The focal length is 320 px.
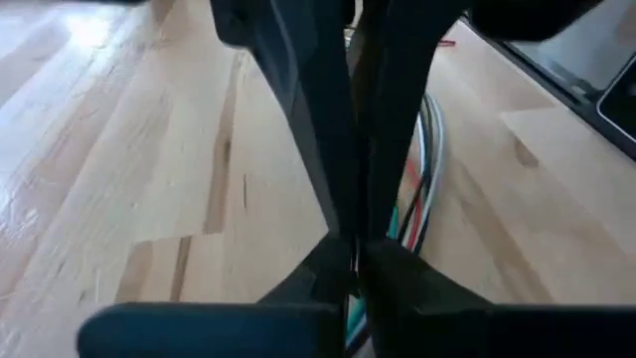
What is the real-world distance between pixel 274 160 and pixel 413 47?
13.3 centimetres

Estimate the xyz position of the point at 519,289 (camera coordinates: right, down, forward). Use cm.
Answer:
(8.3, 4.5, 13.4)

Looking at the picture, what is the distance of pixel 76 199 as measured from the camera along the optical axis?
0.573 feet

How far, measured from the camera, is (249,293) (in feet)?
0.44

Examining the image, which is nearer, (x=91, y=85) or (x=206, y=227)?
(x=206, y=227)

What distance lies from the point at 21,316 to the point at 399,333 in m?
0.15

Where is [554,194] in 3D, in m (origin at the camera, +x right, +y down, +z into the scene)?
(0.124, 0.007, 0.170)

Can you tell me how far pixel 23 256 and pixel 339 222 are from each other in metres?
0.16

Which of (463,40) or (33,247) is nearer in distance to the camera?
(33,247)

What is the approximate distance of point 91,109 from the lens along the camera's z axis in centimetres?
23.9

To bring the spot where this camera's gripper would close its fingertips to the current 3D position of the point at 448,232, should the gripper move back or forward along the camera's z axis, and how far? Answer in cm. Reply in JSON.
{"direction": "forward", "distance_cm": 4.5}

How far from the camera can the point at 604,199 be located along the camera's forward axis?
0.17 meters

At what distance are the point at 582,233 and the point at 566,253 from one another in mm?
17

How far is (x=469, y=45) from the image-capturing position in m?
0.30

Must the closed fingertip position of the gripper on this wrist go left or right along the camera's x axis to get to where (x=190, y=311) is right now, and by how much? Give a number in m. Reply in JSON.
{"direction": "left", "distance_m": 0.024}

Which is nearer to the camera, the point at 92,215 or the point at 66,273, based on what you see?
the point at 66,273

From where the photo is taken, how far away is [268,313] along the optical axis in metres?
0.04

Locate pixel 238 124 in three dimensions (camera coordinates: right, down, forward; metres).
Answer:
(-0.056, -0.039, 0.220)

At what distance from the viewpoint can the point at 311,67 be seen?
0.07m

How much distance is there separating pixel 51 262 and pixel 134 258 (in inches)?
1.53

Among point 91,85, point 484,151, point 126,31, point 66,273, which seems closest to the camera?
point 66,273

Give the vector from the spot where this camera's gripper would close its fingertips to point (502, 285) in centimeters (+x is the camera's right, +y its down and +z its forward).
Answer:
(6.7, 2.5, 2.6)

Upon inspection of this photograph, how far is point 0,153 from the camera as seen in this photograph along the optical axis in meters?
0.20

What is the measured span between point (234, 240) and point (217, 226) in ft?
0.04

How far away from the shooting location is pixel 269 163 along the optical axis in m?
0.19

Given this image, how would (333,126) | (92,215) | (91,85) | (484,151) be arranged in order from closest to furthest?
(333,126), (92,215), (484,151), (91,85)

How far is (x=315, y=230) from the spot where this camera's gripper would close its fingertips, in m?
0.05
